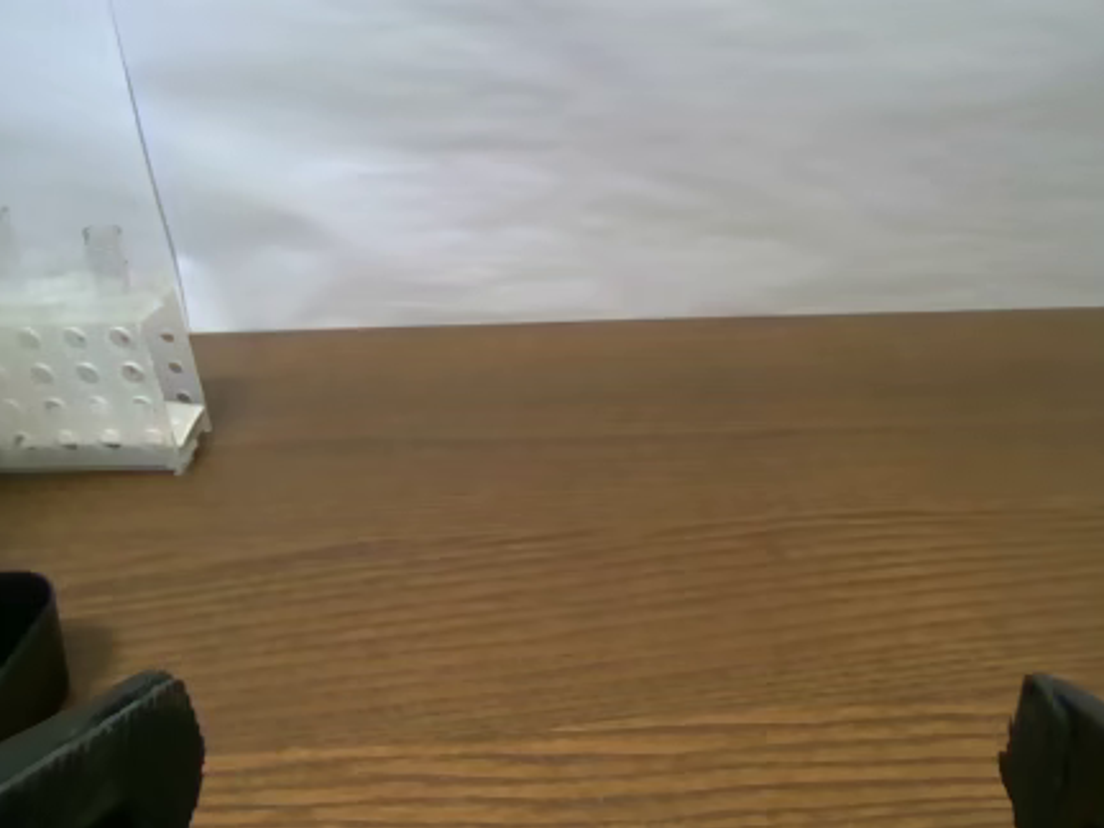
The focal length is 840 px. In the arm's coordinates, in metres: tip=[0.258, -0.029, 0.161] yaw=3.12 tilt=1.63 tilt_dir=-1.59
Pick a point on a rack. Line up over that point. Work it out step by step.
Rack: at (6, 384)
Going straight down, the gripper lands: below the picture
Offset right in the picture ≈ -0.317 m
Offset up in the picture ≈ 0.289 m
Picture right, in the arm's axes = (cos(yaw), sin(yaw)) = (cos(3.12), sin(3.12)) = (-1.000, 0.022)
Picture up, in the arm's axes = (-sin(yaw), cos(yaw)) = (-0.022, -1.000)
Move = offset right × picture right + offset up × picture up = -0.317 × (-1.000, 0.022) + 0.289 × (-0.022, -1.000) = (0.311, -0.296) m
New position = tip + move = (0.258, -0.029) + (0.311, -0.296) = (0.569, -0.325) m
Distance to move = √(0.311² + (-0.296)²) = 0.429 m
Already lined up (within 0.02 m)? 0.429 ≥ 0.02, so no
